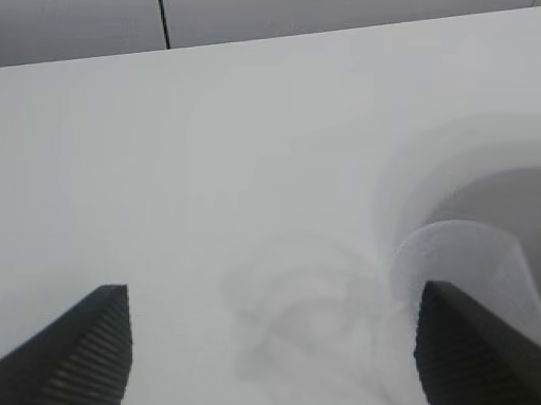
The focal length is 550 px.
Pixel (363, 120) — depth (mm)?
Around 401 millimetres
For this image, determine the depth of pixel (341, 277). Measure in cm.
Around 32.7 centimetres
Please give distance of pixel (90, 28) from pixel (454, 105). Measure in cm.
Around 33.2 centimetres
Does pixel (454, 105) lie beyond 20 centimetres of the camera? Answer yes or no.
Yes
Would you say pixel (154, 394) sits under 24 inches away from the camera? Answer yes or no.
Yes
